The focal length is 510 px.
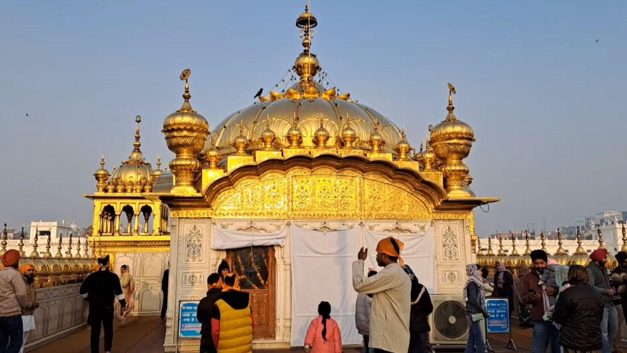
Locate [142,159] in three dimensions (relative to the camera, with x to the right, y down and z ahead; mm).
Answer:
(-6948, -674, 20547)

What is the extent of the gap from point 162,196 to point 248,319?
567 cm

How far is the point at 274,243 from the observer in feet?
35.0

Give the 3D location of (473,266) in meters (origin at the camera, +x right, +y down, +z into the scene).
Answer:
(2.56, 1.43, 8.09)

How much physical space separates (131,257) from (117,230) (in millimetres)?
2342

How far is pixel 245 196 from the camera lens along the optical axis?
10.9m

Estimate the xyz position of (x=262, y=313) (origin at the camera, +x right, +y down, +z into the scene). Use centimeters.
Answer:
(-106, 285, 1057)

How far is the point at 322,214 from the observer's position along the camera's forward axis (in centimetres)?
1105

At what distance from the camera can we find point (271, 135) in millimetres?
11859

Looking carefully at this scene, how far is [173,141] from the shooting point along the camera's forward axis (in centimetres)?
1124

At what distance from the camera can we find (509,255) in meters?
15.7

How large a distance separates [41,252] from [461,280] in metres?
40.7

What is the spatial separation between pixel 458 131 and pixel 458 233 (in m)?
2.38

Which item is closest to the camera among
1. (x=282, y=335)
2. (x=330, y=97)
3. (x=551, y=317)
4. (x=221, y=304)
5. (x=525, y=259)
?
(x=221, y=304)

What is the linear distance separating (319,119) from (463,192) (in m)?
4.81

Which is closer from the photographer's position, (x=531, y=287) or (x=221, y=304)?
(x=221, y=304)

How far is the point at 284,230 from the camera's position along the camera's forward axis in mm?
10820

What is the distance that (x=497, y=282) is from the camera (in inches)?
476

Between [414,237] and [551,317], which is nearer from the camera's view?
[551,317]

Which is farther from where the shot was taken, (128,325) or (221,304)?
(128,325)

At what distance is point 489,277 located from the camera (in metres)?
16.1

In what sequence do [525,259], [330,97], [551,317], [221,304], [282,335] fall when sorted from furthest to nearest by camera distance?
1. [330,97]
2. [525,259]
3. [282,335]
4. [551,317]
5. [221,304]

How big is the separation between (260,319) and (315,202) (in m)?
2.74
